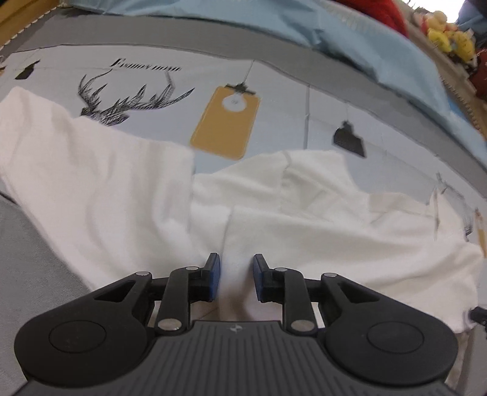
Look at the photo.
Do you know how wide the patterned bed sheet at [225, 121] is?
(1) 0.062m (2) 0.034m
(1)

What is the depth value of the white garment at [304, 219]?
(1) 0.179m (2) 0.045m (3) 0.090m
(1)

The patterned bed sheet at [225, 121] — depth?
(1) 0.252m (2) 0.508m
(1)

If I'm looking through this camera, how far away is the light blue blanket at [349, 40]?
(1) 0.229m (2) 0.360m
(2)

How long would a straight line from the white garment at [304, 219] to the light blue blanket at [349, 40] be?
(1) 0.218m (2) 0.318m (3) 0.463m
(3)

